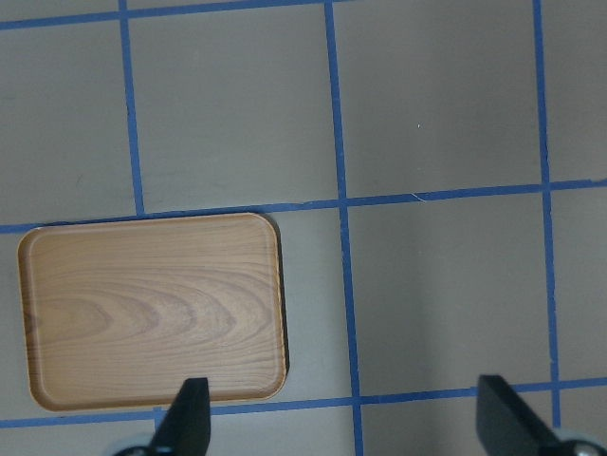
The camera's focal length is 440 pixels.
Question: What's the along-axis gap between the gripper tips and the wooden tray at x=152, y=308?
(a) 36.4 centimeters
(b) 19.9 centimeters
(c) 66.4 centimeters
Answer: (a)

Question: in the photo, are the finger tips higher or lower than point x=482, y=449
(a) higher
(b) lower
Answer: (a)

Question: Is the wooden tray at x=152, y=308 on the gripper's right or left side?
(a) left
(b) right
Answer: (a)

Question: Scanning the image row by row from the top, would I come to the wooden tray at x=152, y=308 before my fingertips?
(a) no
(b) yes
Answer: (b)

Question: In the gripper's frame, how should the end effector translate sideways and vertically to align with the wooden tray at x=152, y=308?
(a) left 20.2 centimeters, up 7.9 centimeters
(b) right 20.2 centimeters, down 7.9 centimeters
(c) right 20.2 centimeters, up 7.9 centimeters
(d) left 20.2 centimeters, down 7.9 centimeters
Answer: (d)

